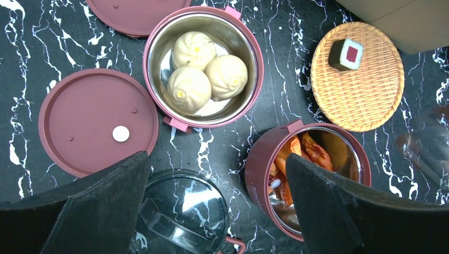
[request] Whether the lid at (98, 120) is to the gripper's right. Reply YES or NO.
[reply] NO.
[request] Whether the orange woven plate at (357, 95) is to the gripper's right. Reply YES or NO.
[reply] YES.
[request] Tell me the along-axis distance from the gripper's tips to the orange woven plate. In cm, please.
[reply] 20.7 cm.
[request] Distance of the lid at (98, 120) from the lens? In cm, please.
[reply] 30.3 cm.
